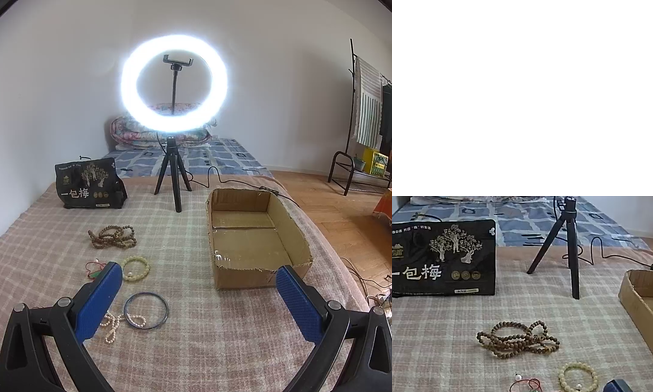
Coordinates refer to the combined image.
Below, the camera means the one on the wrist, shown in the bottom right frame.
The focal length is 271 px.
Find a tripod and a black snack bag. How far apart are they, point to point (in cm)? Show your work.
Tripod: pixel (572, 225), depth ≈ 51.0 cm
Black snack bag: pixel (436, 258), depth ≈ 50.2 cm
Offset across the image ≈ 27.7 cm
Depth offset = 51.0 − 50.2 = 0.8 cm
Total distance = √(offset across the image² + depth offset²) = √(27.7² + 0.8²) = 27.7 cm
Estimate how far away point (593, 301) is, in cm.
52.1
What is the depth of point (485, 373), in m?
0.369
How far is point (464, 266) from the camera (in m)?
0.504
